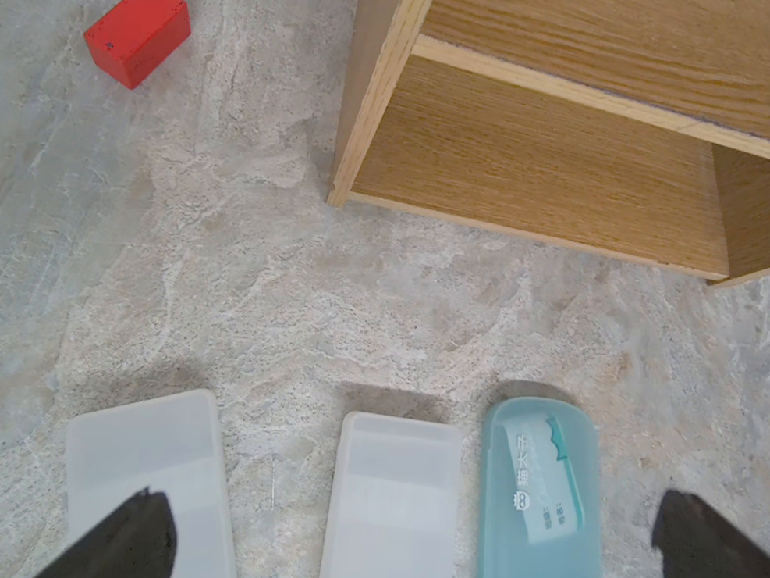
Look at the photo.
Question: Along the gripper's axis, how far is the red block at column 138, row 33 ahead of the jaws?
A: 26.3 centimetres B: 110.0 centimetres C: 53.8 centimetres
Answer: A

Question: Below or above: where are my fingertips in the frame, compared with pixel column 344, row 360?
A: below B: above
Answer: A

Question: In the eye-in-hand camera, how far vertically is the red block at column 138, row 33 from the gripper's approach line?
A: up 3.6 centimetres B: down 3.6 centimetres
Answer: A

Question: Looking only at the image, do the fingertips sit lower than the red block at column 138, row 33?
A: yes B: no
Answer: A

